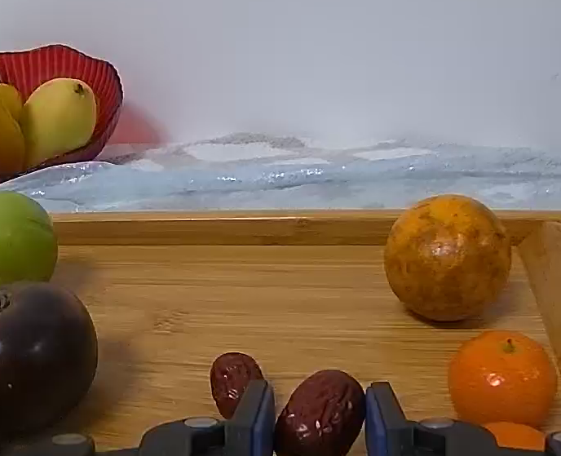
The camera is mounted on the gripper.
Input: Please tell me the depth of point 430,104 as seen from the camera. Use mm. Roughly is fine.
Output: The depth is 656 millimeters.
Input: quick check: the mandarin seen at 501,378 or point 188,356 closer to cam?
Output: It looks like the mandarin seen at 501,378 is nearer.
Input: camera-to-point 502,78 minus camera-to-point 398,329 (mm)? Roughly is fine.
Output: It's 380 millimeters deeper.
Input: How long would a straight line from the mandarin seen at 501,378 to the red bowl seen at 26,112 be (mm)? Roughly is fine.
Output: That's roughly 495 millimeters.
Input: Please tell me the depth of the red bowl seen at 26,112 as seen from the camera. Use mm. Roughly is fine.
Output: Depth: 531 millimeters.
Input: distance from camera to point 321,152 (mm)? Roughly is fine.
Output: Around 609 millimeters.
